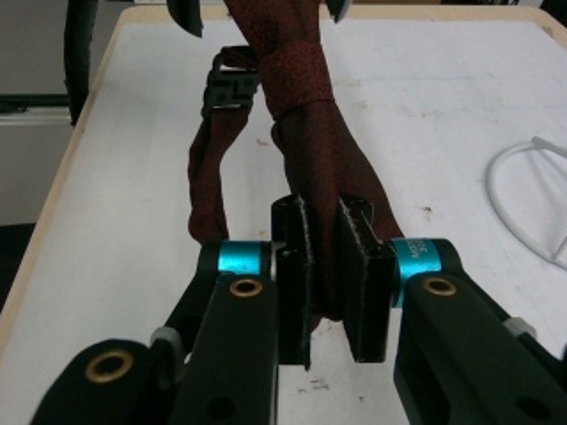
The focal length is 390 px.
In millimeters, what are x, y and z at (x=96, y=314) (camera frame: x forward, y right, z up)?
(215, -105, -57)

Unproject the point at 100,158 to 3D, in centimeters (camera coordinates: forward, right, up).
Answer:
(29.7, -14.3, 4.2)

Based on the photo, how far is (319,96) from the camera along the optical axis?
0.086 meters

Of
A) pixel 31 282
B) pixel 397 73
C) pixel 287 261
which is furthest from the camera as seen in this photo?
pixel 397 73

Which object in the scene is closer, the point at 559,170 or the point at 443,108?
the point at 559,170

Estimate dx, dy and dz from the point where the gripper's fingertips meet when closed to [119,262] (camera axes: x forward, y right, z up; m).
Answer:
(0.124, -0.109, -0.025)

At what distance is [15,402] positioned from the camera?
0.184 m

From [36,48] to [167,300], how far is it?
1.877 meters

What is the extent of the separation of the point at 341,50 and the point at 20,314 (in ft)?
1.246

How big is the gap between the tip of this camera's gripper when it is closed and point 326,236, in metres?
0.023

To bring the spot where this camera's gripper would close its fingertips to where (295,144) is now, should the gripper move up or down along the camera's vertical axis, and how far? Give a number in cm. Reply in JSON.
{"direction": "up", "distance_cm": 2.2}

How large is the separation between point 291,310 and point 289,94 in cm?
4.7

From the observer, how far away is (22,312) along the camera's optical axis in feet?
0.702

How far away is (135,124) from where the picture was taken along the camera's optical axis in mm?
325

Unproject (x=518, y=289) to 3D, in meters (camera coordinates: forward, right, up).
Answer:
(0.238, 0.144, -0.047)

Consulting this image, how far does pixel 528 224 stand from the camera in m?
0.272

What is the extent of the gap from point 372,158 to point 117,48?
0.982 ft

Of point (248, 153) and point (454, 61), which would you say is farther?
point (454, 61)

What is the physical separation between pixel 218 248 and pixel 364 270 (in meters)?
0.031

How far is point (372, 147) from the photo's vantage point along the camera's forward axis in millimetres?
318

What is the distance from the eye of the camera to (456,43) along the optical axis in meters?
0.445

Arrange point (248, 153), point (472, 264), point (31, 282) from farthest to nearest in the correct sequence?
point (248, 153)
point (472, 264)
point (31, 282)

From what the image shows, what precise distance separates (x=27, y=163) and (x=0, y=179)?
86 mm

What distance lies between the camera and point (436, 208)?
27.8 cm

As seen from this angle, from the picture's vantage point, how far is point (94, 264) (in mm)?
236

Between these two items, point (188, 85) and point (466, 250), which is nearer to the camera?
point (466, 250)

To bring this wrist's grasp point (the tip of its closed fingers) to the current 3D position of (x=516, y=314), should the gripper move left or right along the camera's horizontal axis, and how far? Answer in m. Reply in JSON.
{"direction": "right", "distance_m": 0.130}
